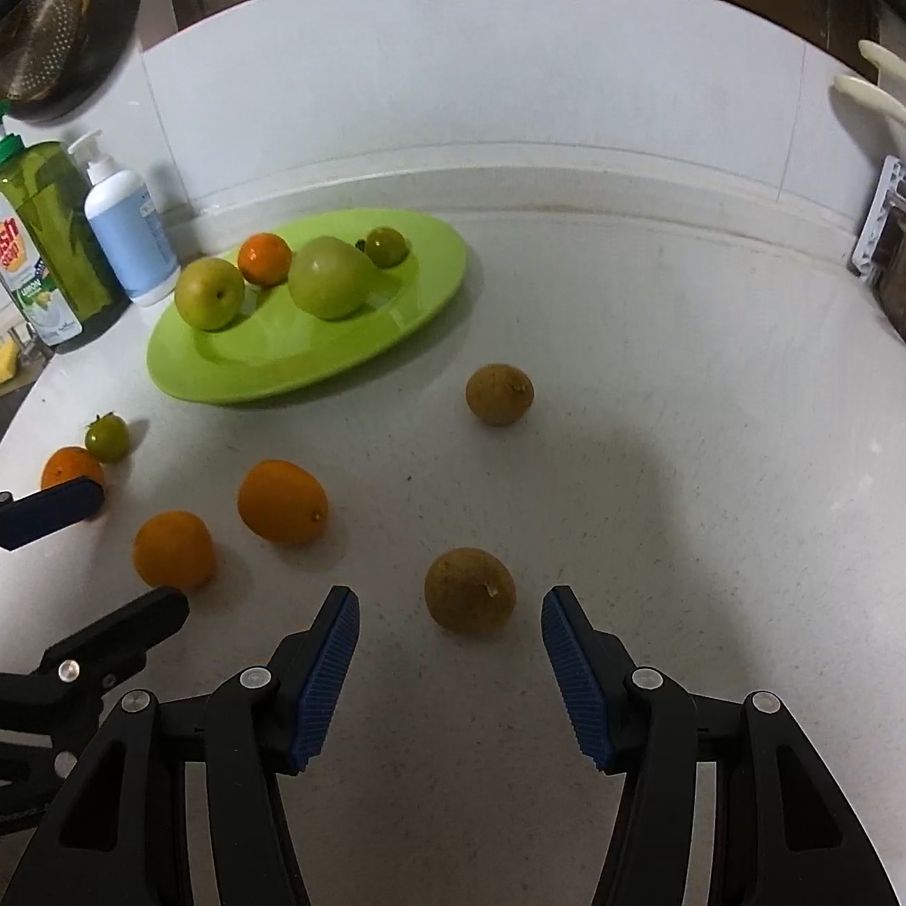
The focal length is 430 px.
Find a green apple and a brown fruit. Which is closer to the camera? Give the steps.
Green apple: pixel (209, 290), depth ≈ 21.8 cm
Brown fruit: pixel (469, 586), depth ≈ 12.6 cm
Comparison: 12.6 < 21.8
Closer: brown fruit
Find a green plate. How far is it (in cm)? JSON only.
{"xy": [275, 347], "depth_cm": 22.8}
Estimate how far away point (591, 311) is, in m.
0.232
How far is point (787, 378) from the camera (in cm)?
19.6
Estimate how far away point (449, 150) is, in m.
0.288
